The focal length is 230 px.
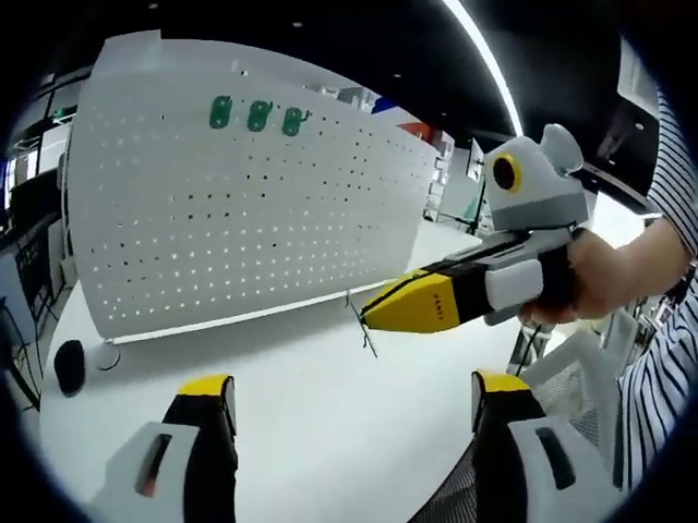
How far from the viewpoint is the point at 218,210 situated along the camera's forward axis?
0.860 feet

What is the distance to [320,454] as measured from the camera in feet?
0.594

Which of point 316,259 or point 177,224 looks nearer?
point 177,224

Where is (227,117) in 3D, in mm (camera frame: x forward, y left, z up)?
(211, 154, 189)

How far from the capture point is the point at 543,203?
0.098 m

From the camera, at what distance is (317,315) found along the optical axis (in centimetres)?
41.7

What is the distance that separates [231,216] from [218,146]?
9.8cm

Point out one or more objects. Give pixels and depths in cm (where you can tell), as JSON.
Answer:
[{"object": "white pegboard", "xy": [251, 218], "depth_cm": 29.9}, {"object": "white table", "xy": [316, 392], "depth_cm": 26.1}, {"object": "thin green hook", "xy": [360, 325]}]

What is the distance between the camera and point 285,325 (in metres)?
0.371

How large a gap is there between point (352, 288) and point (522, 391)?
451mm

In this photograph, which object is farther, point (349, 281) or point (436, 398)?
point (349, 281)

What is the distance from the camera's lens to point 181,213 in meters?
0.228

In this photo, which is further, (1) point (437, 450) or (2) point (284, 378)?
(2) point (284, 378)

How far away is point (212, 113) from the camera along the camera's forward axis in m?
0.196

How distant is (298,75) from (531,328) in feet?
11.202

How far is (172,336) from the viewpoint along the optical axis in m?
0.269

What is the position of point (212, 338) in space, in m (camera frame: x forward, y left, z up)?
(0.296, 0.213, -0.107)

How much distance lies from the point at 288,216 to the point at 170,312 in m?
0.237
